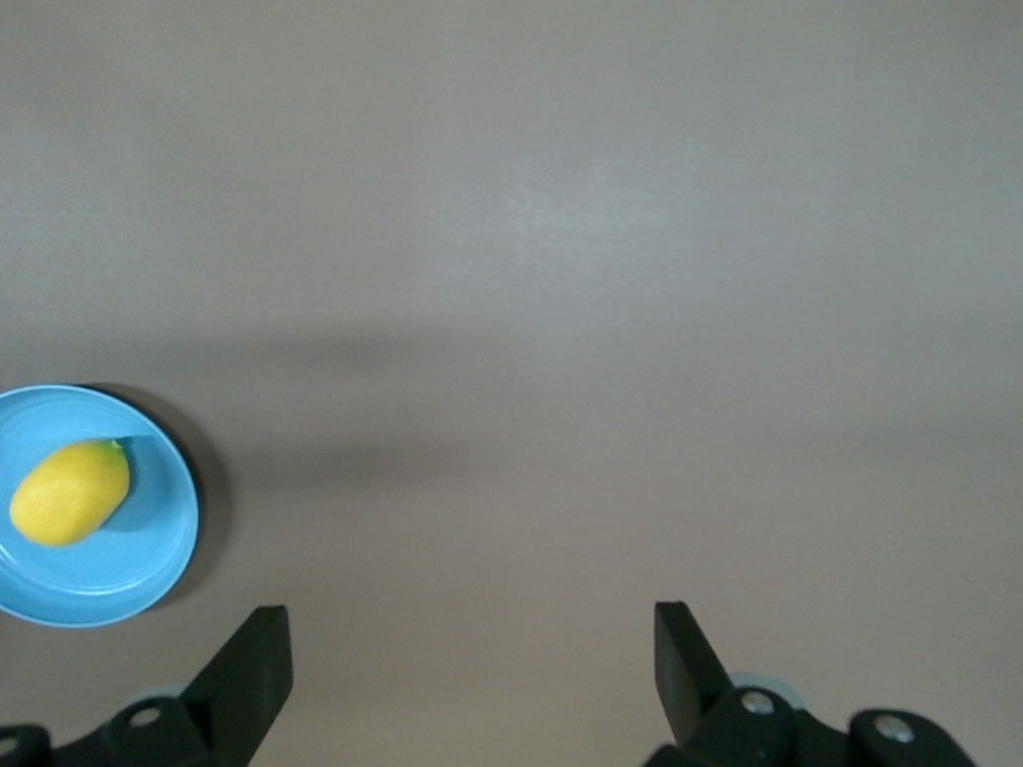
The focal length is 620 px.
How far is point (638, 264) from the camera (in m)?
0.494
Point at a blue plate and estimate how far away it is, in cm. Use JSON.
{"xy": [152, 553], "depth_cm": 50.6}
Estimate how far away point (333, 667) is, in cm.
54.1
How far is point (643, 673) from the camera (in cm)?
55.7
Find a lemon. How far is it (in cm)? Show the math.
Pixel: (69, 492)
Edge pixels: (43, 461), (103, 521)
Span in the image = sqrt((103 - 43)**2 + (521 - 461)**2) = 85 px
Physical span ~ 6.0 cm
Depth = focal length * physical span / span in the image = 620 * 6.0 / 85 = 43.8 cm
